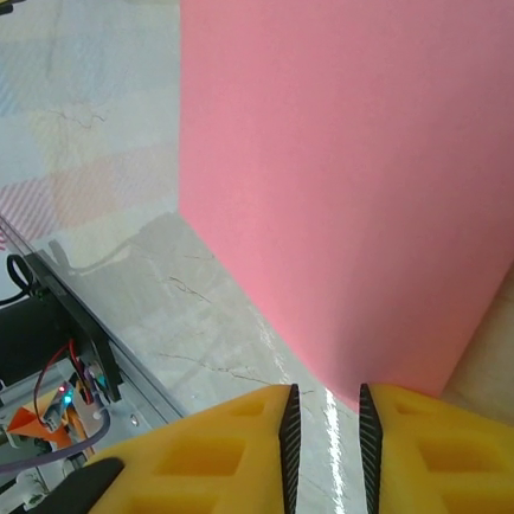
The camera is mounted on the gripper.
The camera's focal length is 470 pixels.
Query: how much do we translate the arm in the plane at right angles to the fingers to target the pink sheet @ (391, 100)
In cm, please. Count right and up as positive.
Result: (+1.0, +5.8)
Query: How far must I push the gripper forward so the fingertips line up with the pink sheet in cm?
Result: 0.9
